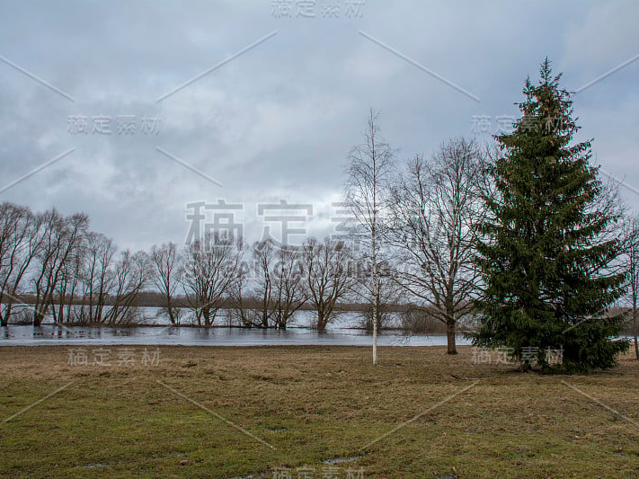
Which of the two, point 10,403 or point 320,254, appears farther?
point 320,254

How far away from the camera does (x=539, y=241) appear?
1325 centimetres

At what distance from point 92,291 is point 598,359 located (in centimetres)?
5473

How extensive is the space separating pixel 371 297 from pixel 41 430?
1346 cm

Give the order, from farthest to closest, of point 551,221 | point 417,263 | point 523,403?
point 417,263 > point 551,221 > point 523,403

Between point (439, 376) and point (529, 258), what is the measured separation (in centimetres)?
452

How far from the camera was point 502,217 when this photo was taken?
46.3 ft

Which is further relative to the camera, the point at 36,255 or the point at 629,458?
the point at 36,255

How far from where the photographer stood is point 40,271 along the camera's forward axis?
48469 mm

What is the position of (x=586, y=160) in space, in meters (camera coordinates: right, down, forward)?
(8.43, -2.49, 14.00)

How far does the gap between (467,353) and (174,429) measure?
18.1 meters

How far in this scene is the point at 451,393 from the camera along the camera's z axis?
1027 centimetres

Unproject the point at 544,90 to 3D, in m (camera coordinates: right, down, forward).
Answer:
(7.39, -4.90, 14.56)

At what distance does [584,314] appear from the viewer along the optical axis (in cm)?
1360

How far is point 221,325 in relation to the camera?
5989 centimetres

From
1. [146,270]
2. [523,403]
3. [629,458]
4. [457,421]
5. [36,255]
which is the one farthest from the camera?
[146,270]

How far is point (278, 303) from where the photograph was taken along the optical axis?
5739 cm

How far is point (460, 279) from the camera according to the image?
64.1 feet

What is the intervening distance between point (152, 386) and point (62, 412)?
105 inches

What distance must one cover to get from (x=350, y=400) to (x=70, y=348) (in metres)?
17.4

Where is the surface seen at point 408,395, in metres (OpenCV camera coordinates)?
(1.99, 3.50, 9.89)

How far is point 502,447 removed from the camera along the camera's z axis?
612cm

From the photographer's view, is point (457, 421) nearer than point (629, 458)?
No
